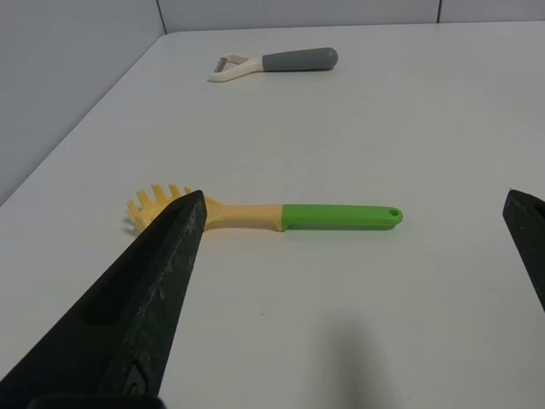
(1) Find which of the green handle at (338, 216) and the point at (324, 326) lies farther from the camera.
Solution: The green handle at (338, 216).
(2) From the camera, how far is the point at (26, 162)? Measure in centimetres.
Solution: 35.9 centimetres.
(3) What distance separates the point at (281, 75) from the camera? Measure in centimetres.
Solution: 46.3 centimetres.
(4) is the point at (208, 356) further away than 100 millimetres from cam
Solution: Yes.
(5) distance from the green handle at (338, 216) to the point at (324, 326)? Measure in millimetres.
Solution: 72 millimetres.
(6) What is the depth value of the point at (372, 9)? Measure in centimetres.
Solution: 57.3 centimetres.
